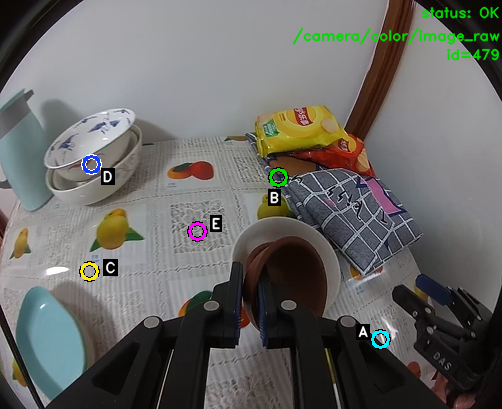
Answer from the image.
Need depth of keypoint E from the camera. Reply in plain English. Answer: Somewhere near 25.6 centimetres.
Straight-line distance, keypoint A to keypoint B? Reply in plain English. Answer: roughly 32.4 centimetres
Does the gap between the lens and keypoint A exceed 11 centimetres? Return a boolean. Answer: true
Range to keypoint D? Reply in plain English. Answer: I'd say 19.1 centimetres.
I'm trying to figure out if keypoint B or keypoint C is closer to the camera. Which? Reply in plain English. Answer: Pretty sure it's keypoint C.
